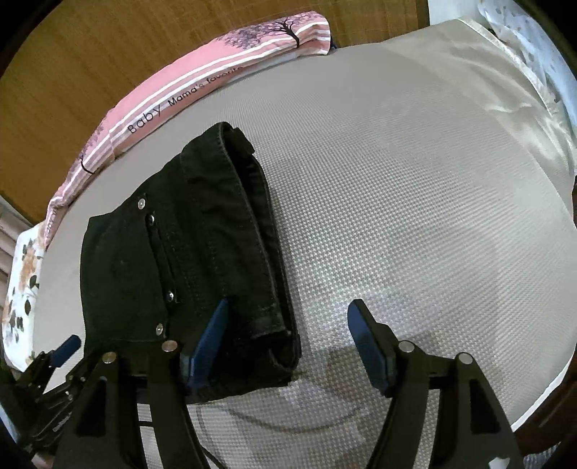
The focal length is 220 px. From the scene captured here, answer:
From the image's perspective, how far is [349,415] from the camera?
104 mm

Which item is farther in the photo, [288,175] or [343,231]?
[288,175]

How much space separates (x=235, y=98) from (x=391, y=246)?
0.347 m

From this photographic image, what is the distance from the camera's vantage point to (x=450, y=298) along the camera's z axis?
116mm

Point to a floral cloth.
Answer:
[25, 274]

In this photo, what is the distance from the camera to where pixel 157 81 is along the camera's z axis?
319mm

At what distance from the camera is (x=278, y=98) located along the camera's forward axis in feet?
0.900

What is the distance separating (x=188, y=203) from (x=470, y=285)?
20.2 centimetres

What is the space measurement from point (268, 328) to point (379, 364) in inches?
2.24

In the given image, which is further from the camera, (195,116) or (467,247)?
(195,116)

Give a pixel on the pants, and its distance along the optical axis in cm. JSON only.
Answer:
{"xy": [202, 245], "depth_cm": 13.4}

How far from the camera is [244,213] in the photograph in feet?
0.411

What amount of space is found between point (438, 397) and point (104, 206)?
0.530m

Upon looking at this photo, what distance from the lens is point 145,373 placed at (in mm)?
60

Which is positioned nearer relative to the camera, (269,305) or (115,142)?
(269,305)

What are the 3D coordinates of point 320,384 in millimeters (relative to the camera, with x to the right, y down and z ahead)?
(21, 87, 119)

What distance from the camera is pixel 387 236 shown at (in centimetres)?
14.8

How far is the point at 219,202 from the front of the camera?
13.0 cm

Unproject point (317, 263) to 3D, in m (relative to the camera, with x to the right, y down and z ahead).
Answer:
(0.021, 0.013, 0.156)
